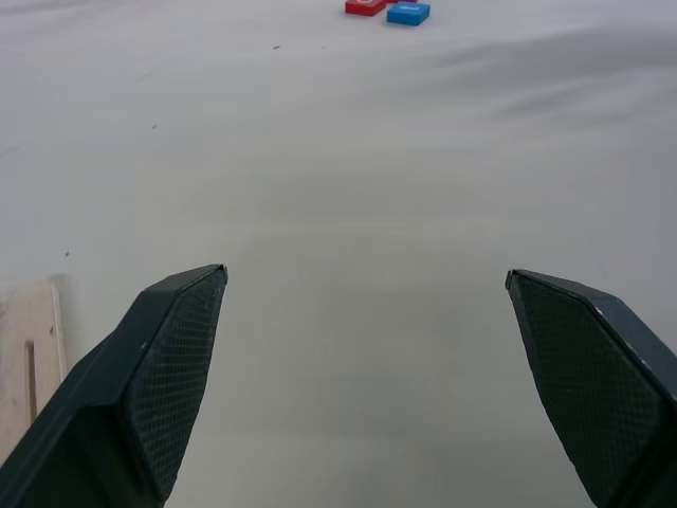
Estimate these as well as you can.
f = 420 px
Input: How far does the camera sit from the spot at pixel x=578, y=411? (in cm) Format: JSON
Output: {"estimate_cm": 7.4}
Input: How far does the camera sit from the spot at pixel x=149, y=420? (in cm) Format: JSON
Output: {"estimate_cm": 6.2}
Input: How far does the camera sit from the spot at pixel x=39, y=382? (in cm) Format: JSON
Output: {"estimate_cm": 14.3}
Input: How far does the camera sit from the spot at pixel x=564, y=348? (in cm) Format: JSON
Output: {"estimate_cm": 7.8}
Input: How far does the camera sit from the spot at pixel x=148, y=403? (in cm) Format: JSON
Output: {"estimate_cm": 6.2}
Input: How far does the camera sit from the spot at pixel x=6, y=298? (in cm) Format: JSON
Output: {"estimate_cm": 16.9}
